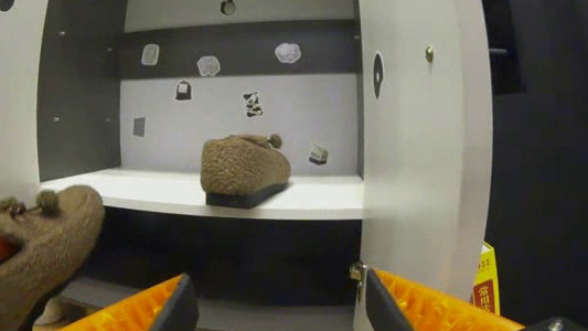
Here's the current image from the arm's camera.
Question: how far the spot at (11, 184) from the spot at (540, 147)
(in centimetres)
Answer: 107.5 centimetres

Question: What's the depth of the spot at (21, 192) in this frame? (in centimetres)
Answer: 39.8 centimetres

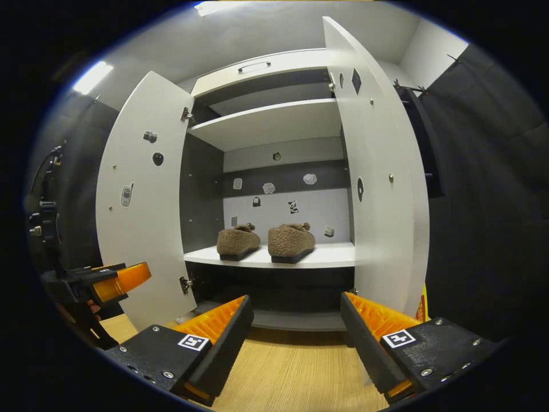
Question: how far the spot at (302, 197) from the spot at (295, 204)
(in centimetres)
Answer: 4.0 centimetres

Question: What's the depth of the spot at (271, 195) in this frame? (in centimetres)
Answer: 70.2 centimetres

